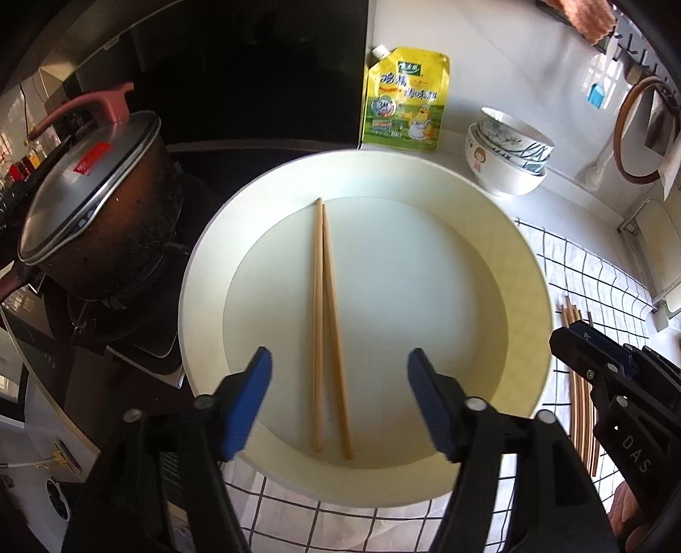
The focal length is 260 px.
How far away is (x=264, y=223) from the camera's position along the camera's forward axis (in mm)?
241

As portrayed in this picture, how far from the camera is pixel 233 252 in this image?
0.215 meters

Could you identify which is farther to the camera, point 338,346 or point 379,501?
point 338,346

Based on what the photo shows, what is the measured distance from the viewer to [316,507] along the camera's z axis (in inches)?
5.93

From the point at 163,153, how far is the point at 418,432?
317mm

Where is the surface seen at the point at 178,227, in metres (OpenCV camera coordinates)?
(-0.156, -0.055, 0.213)

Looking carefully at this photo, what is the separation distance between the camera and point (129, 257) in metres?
0.163

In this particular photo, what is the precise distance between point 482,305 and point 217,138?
1.528ft

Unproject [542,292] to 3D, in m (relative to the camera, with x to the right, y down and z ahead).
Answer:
(0.169, 0.006, 0.169)

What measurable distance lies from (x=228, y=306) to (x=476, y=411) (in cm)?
20.1

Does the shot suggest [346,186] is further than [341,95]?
No

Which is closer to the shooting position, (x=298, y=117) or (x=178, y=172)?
(x=178, y=172)

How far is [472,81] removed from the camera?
26.6 cm

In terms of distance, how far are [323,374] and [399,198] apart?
0.195 metres

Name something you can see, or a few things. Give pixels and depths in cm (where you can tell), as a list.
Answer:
- lidded pot (98, 204)
- pale round basin (528, 272): 18.7 cm

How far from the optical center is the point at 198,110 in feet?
1.026

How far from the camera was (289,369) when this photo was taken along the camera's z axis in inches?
7.40

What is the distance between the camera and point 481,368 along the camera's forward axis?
19.0 cm
